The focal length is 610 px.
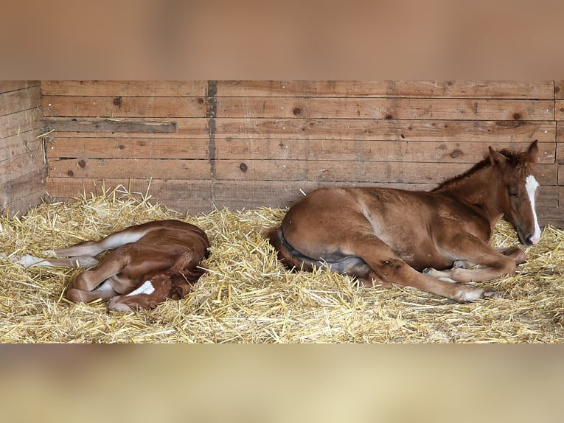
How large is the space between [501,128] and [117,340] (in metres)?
3.85

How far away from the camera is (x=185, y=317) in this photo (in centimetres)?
383

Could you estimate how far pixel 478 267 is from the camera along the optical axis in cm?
478

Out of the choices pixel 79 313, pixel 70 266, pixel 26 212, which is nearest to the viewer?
pixel 79 313

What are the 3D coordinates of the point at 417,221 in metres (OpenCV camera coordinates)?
(1.08, 0.08, 4.89)

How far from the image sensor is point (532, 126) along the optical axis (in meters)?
5.51

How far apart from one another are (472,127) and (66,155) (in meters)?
3.83

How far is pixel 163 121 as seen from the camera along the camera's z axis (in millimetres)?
5801

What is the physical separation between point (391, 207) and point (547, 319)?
1.48m

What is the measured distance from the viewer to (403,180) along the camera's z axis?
568 centimetres

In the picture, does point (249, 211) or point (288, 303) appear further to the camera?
point (249, 211)

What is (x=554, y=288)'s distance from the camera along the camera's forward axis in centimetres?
434

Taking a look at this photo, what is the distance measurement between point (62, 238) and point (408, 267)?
2916 millimetres

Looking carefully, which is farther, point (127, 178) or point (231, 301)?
point (127, 178)

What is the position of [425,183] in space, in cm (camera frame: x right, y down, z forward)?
(133, -26, 568)

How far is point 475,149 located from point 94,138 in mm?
3566

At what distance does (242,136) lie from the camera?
576 centimetres

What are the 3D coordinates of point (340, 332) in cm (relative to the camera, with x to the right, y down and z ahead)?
(34, 72, 363)

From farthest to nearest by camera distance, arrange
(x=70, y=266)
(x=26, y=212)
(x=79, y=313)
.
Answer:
1. (x=26, y=212)
2. (x=70, y=266)
3. (x=79, y=313)

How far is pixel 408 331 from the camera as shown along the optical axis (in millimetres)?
3683

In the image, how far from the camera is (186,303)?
405 cm

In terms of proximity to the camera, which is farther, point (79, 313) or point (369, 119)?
point (369, 119)

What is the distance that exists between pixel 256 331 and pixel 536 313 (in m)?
1.81
